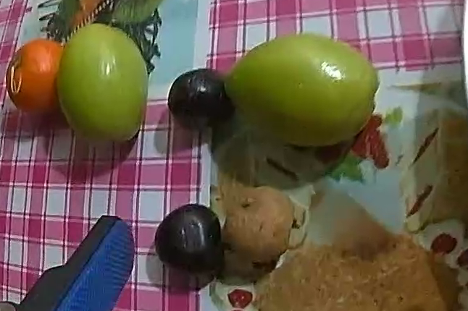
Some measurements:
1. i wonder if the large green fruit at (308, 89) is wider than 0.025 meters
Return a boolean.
True
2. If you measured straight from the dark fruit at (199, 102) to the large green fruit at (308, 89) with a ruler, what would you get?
In the real scene, the dark fruit at (199, 102) and the large green fruit at (308, 89) are separated by 0.045 meters, point to point.
